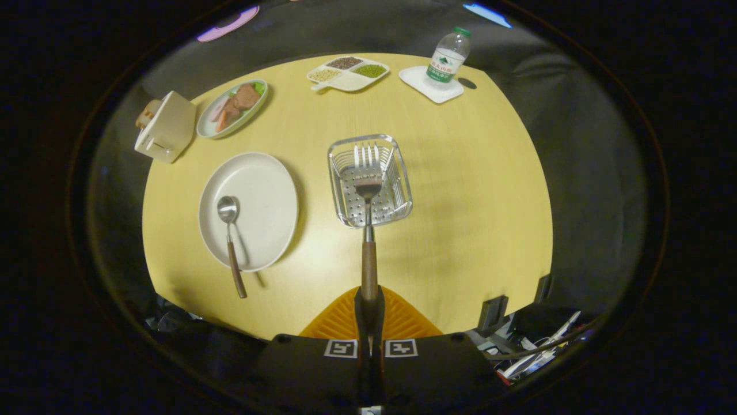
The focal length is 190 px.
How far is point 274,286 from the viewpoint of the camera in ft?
0.844

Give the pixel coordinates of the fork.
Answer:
[369,189]

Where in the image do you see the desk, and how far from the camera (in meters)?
(460, 230), 0.281 meters

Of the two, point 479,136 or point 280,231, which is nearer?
point 280,231

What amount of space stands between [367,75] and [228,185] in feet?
1.303

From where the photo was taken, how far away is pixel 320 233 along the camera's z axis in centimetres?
27.4

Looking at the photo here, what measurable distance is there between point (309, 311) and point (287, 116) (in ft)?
1.378

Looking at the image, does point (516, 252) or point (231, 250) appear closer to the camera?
point (231, 250)

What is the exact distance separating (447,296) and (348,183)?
0.256 metres

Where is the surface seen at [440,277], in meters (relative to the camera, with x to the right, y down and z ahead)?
(0.107, 0.112, 0.267)

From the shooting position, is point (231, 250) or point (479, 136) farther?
point (479, 136)

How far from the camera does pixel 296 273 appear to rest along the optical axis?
0.262 metres

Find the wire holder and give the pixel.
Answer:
(403, 189)

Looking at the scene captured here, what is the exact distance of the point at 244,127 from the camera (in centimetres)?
30.4

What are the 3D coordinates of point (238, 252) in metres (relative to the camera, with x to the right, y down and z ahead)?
(-0.229, 0.074, 0.259)

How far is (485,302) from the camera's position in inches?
10.21

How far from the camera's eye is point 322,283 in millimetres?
261

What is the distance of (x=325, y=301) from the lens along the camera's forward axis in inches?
10.11

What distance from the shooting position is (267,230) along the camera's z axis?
0.878 ft

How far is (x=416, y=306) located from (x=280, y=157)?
1.202 ft

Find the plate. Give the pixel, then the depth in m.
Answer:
[271, 173], 0.277 m
